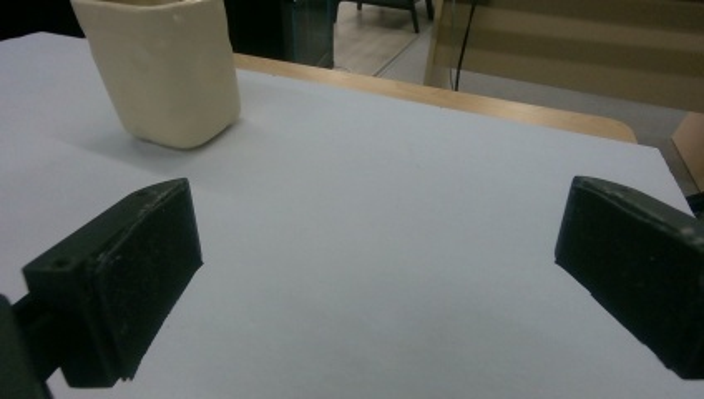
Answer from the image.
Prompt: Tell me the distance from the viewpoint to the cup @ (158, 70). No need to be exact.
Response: 0.25 m

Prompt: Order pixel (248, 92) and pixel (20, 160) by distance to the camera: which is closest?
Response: Pixel (20, 160)

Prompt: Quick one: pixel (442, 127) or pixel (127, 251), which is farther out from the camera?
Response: Pixel (442, 127)

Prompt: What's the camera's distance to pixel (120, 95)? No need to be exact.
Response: 0.28 m

